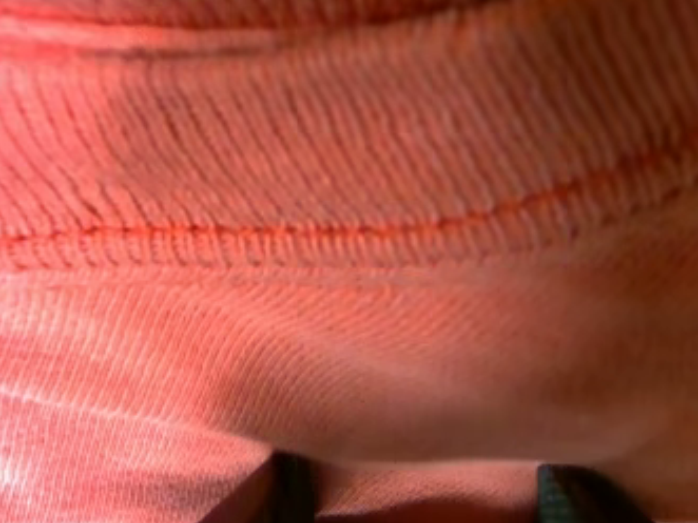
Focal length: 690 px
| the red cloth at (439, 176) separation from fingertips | 52mm |
